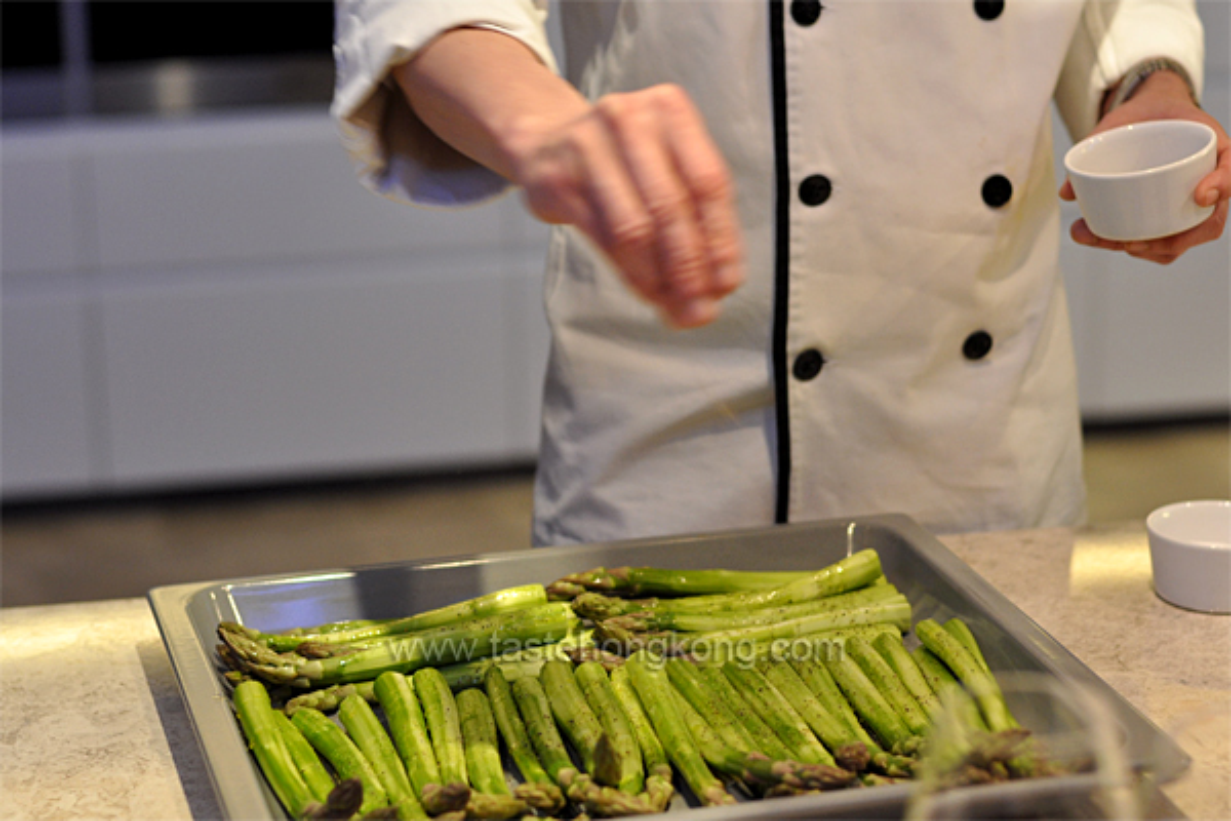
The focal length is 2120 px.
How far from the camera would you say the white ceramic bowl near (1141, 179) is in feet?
Around 4.0 feet.
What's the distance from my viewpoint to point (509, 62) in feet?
Around 3.5 feet.
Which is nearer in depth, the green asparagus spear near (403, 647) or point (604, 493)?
The green asparagus spear near (403, 647).
